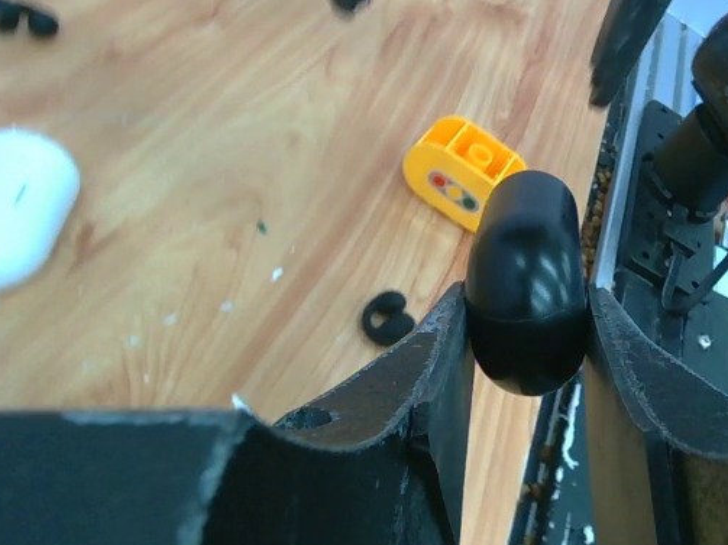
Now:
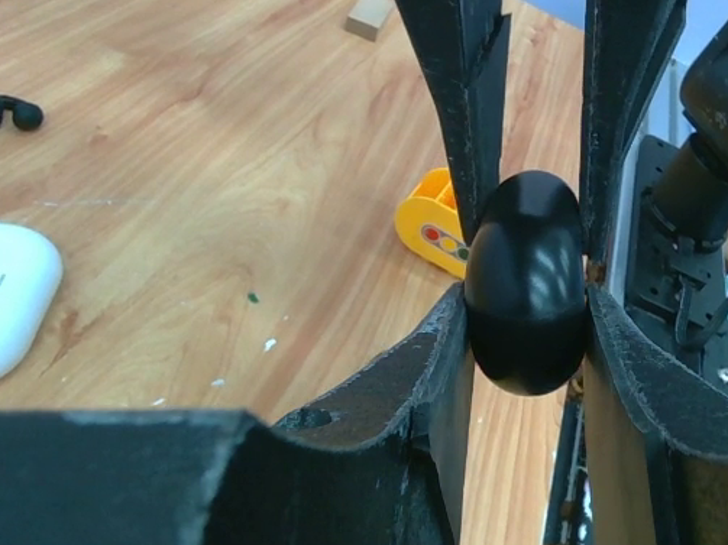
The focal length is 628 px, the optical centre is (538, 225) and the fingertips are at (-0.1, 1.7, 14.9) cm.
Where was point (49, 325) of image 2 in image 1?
[66, 237]
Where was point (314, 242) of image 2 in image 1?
[323, 177]
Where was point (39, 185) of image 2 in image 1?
[55, 95]
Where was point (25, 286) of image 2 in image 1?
[46, 197]
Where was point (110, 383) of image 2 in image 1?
[124, 298]
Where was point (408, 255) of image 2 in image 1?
[413, 198]
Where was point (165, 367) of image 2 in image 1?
[177, 288]
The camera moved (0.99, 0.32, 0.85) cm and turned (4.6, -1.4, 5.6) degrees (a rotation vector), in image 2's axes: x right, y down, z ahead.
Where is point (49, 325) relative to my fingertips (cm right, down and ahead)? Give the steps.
Same point in image 1: (66, 237)
Lens distortion: small
Corrected for the turn = (66, 237) rotated by (-4.6, 1.4, -5.6) degrees = (92, 332)
Parallax in x = 92 - 49 = 43 px
Pixels from centre = 92 - 538 = -446 px
Depth = (focal length × move right - pixels from centre × move ahead) / parallax = (628 × 0.99 - (-446) × 0.85) / 43 = (621.72 - (-379.1)) / 43 = 1000.82 / 43 = 23.3 cm
Right of the camera ≈ -18.4 cm
Down from the camera ≈ 3.8 cm
From the fingertips = (right, down, depth) - fingertips = (-18.4, 3.8, 23.3) - (-0.1, 1.7, 14.9) = (-18.3, 2.1, 8.4) cm
Between the fingers? no
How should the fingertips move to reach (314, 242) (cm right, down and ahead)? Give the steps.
Same point in image 1: (323, 177)
Lens distortion: small
Corrected for the turn = (323, 177) rotated by (-4.6, 1.4, -5.6) degrees = (339, 248)
Parallax in x = 339 - 314 = 25 px
Pixels from centre = 339 - 538 = -199 px
Depth = (focal length × move right - pixels from centre × move ahead) / parallax = (628 × 0.99 - (-199) × 0.85) / 25 = (621.72 - (-169.15)) / 25 = 790.87 / 25 = 31.6 cm
Right of the camera = (x - centre x) × depth / focal length = (314 - 538) × 31.6 / 628 = -11.3 cm
Down from the camera = (y - centre y) × depth / focal length = (242 - 225) × 31.6 / 628 = 0.9 cm
From the fingertips = (right, down, depth) - fingertips = (-11.3, 0.9, 31.6) - (-0.1, 1.7, 14.9) = (-11.2, -0.8, 16.7) cm
Between the fingers? no
